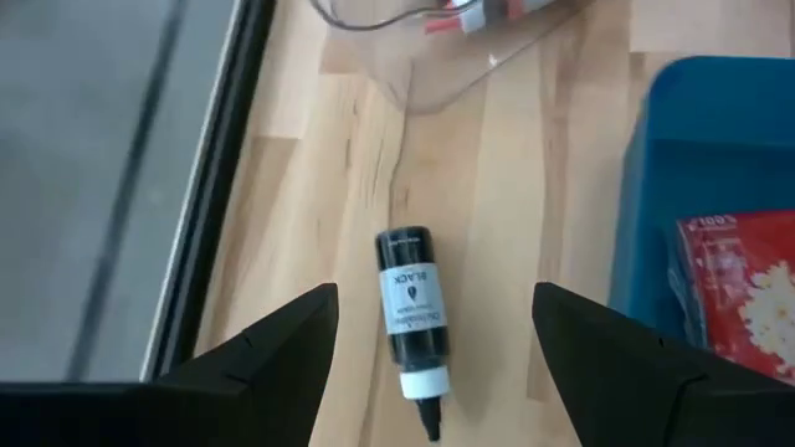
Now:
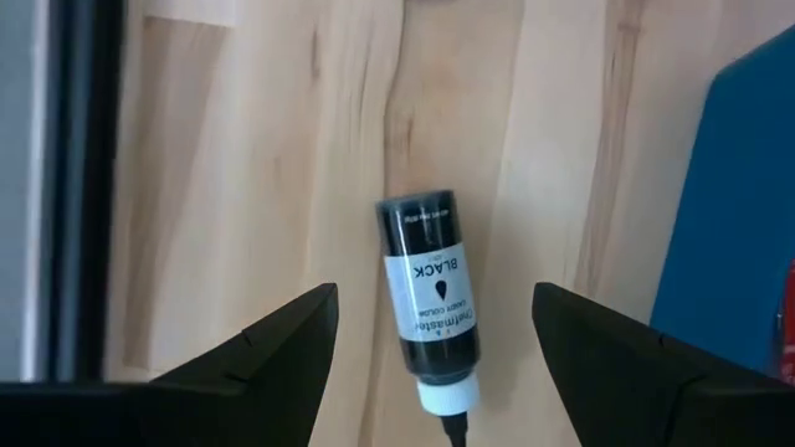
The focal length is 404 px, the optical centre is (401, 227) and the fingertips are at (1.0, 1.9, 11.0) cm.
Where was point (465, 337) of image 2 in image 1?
[434, 332]
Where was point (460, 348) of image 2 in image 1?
[429, 340]
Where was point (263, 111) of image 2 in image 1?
[314, 187]
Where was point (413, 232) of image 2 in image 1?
[396, 253]
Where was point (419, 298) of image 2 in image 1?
[396, 299]
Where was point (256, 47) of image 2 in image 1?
[313, 150]
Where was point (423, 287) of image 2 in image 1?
[399, 291]
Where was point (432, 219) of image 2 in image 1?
[408, 243]
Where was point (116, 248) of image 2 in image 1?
[213, 279]
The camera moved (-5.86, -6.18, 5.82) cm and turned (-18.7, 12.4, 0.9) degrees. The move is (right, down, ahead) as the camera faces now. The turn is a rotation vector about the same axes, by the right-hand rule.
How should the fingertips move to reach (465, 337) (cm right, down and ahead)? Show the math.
Match in image 1: (434, 332)
Lens distortion: small
With the camera's turn undone = (434, 332) rotated by (18.7, -12.4, -0.9) degrees = (346, 198)
Disparity in y = 198 - 337 = -139 px
Pixels from centre = 198 - 227 = -29 px
Depth = (focal length * move down - pixels from centre * move ahead) / disparity = (404 * (-6.18) - (-29) * 5.82) / (-139) = (-2496.72 - (-168.78)) / (-139) = -2327.94 / (-139) = 16.7 cm
Right of the camera = (x - centre x) * depth / focal length = (465 - 401) * 16.7 / 404 = 2.6 cm
Down from the camera = (y - centre y) * depth / focal length = (337 - 227) * 16.7 / 404 = 4.5 cm
Offset = (right, down, depth) - fingertips = (2.6, 4.5, 16.7) - (1.0, 1.9, 11.0) = (1.6, 2.6, 5.7) cm
Is that point where the fingertips would close? no
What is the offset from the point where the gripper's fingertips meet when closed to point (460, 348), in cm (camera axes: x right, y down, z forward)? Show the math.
Match in image 1: (429, 340)
Lens distortion: small
With the camera's turn undone = (429, 340) rotated by (18.7, -12.4, -0.9) degrees = (342, 205)
Disparity in y = 205 - 348 = -143 px
Pixels from centre = 205 - 227 = -22 px
Depth = (focal length * move down - pixels from centre * move ahead) / disparity = (404 * (-6.18) - (-22) * 5.82) / (-143) = (-2496.72 - (-128.04)) / (-143) = -2368.68 / (-143) = 16.6 cm
Right of the camera = (x - centre x) * depth / focal length = (460 - 401) * 16.6 / 404 = 2.4 cm
Down from the camera = (y - centre y) * depth / focal length = (348 - 227) * 16.6 / 404 = 5.0 cm
Offset = (right, down, depth) - fingertips = (2.4, 5.0, 16.6) - (1.0, 1.9, 11.0) = (1.4, 3.1, 5.6) cm
Is that point where the fingertips would close? no
